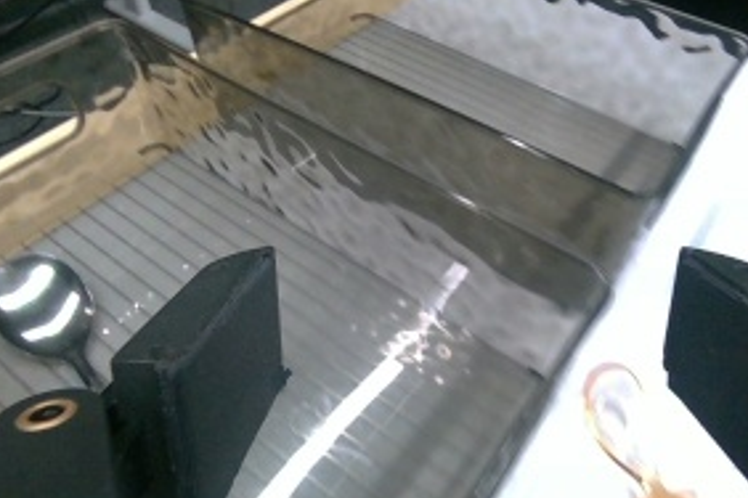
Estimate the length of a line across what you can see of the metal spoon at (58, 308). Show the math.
Real size ≈ 3.6 cm
Edges: (32, 354), (77, 276)
Size in the image = √((77 − 32)² + (354 − 276)²) = 90 px
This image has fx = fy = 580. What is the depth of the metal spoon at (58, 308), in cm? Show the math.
Distance = focal length × real size / size in the image = 580 × 3.6 / 90 = 23.2 cm
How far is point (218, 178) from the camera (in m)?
0.310
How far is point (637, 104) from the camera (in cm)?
34.7
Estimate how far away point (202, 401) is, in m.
0.071
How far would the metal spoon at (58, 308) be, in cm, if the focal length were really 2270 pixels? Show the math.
Distance = focal length × real size / size in the image = 2270 × 3.6 / 90 = 90.8 cm
